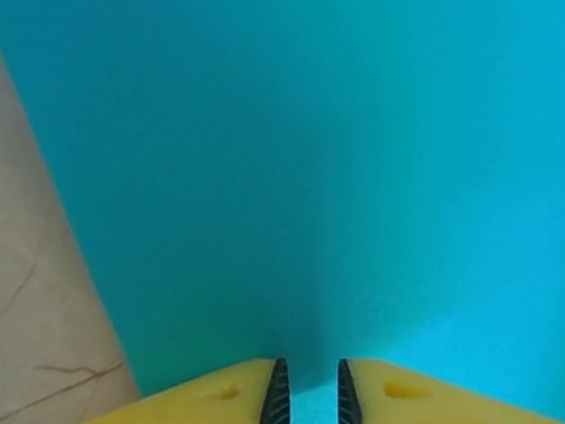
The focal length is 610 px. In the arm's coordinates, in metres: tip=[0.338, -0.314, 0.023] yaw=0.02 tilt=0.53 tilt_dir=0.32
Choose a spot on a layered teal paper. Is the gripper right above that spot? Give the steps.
Layered teal paper: pixel (316, 27)
Spot straight below the gripper: (302, 380)
Error right in the picture ≈ 0.002 m
Error up in the picture ≈ 0.054 m
Picture right, in the arm's axes = (cos(yaw), sin(yaw)) = (cos(0.02), sin(0.02)) = (1.000, 0.020)
Picture up, in the arm's axes = (-sin(yaw), cos(yaw)) = (-0.020, 1.000)
Move = error right · picture right + error up · picture up = 0.002 · (1.000, 0.020) + 0.054 · (-0.020, 1.000) = (0.001, 0.054) m
Goal = tip + move = (0.338, -0.314) + (0.001, 0.054) = (0.339, -0.260) m
Length of the move = √(0.001² + 0.054²) = 0.054 m
Lined up (within 0.02 m)? 0.054 ≥ 0.02, so no
